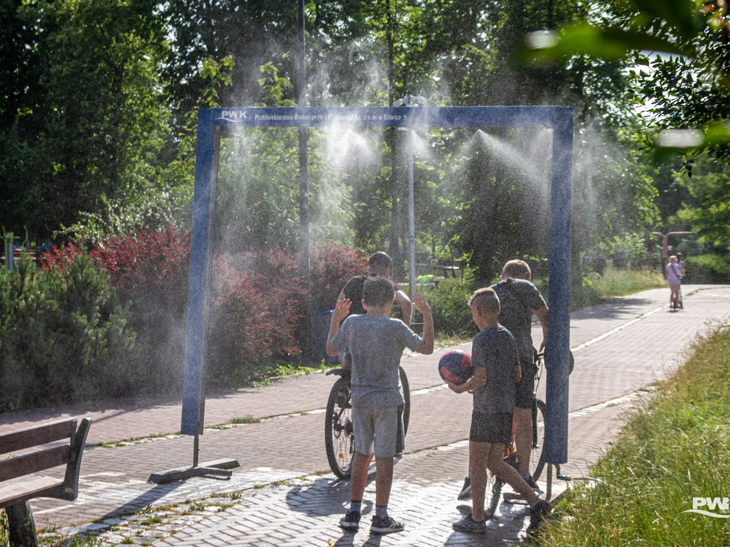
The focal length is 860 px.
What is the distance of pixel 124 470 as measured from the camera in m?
7.28

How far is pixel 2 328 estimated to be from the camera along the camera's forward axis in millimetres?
10315

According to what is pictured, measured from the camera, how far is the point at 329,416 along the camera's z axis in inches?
269

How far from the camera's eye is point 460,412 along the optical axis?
34.6ft

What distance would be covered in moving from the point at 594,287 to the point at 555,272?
35.5 m

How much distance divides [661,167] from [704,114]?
189 cm

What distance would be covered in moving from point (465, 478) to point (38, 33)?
35.1 m

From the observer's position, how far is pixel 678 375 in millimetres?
10343

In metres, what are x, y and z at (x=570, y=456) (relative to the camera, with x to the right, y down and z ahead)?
(1.90, 1.69, 7.91)

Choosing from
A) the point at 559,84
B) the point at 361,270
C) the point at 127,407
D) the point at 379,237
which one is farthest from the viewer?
the point at 379,237

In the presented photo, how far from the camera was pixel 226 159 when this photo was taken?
19179mm

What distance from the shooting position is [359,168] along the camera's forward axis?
137ft

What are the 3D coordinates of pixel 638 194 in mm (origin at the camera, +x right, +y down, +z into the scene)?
(11658, -3355, 36473)

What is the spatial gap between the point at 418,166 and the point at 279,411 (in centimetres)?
2745

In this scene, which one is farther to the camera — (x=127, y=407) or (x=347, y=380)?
(x=127, y=407)

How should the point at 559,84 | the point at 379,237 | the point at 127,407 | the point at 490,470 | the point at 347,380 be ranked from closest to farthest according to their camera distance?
the point at 490,470, the point at 347,380, the point at 127,407, the point at 559,84, the point at 379,237

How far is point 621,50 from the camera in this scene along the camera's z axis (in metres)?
0.64

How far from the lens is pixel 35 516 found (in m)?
5.68

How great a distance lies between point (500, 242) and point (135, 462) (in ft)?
84.9

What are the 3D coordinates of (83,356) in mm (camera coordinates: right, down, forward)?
(-3596, 1064, 10946)

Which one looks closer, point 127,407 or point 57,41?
point 127,407

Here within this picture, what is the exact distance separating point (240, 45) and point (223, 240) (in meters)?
16.4
